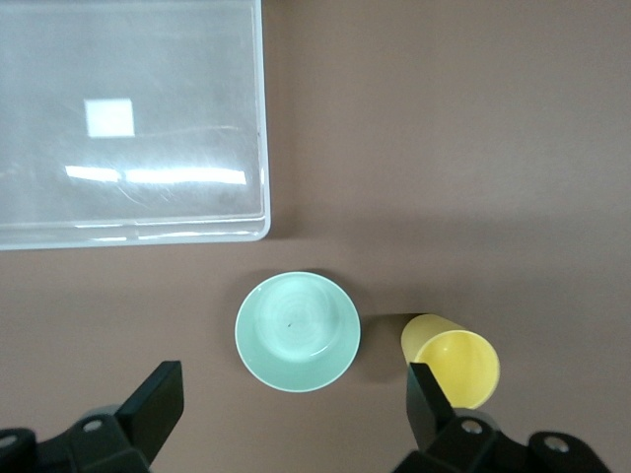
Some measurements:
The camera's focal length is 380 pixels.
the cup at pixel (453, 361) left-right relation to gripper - Right.
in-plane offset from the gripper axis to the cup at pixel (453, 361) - Right: 14.8 cm and down: 8.1 cm.
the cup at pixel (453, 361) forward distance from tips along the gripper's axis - 22.1 cm.
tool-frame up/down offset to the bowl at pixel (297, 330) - Down: 5.4 cm.
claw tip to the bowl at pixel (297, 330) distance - 24.3 cm.
